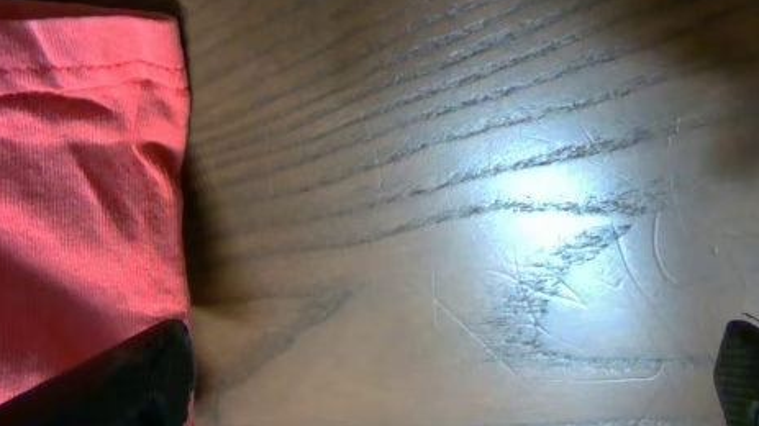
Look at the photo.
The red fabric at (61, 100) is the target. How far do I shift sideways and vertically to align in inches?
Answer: Left by 4 inches, up by 1 inch.
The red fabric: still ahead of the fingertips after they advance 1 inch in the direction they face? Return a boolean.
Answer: True
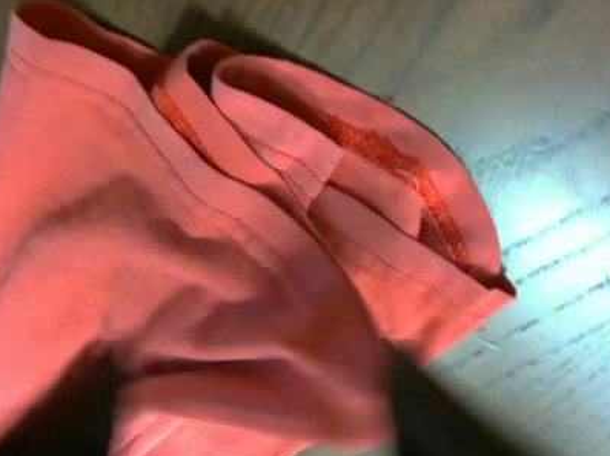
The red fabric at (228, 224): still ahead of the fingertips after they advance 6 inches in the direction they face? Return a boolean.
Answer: False
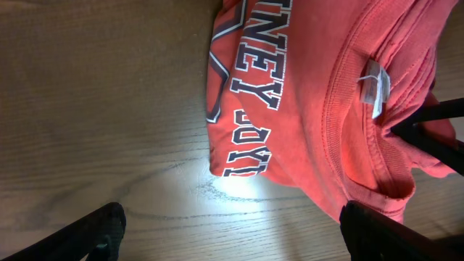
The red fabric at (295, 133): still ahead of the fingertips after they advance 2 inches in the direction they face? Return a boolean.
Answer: True
